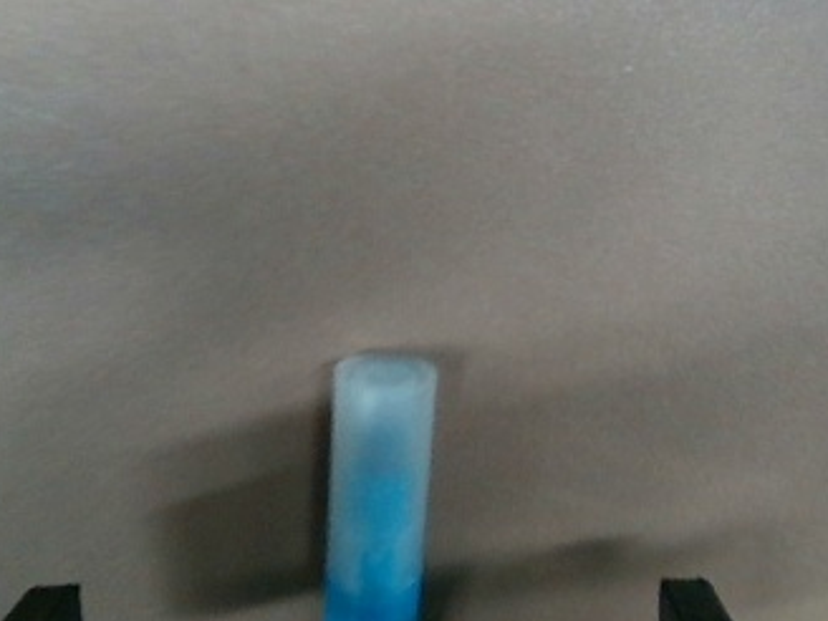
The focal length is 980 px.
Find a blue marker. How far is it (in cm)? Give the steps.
Position in the image: (384, 405)
Edge pixels: (326, 599), (417, 603)
Size in the image = sqrt((417 - 326)**2 + (603 - 599)**2) = 91 px
Actual size ~ 1.4 cm
Distance from the camera = focal length * actual size / size in the image = 980 * 1.4 / 91 = 15.1 cm
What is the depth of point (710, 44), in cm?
14.0
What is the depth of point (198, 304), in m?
0.150
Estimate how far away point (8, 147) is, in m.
0.144
